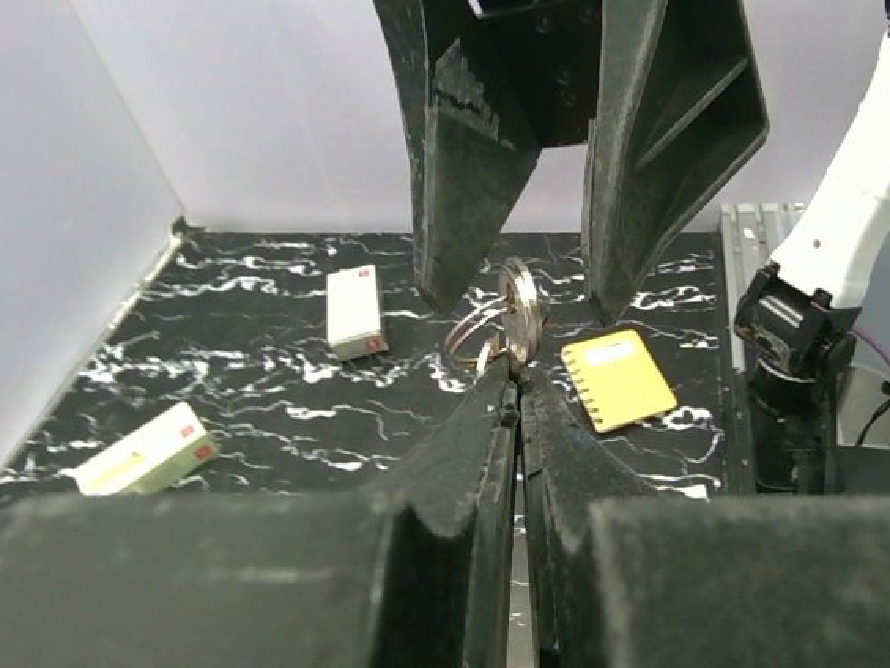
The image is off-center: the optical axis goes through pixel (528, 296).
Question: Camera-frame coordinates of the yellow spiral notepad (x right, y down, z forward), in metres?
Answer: (0.093, 0.091, 0.645)

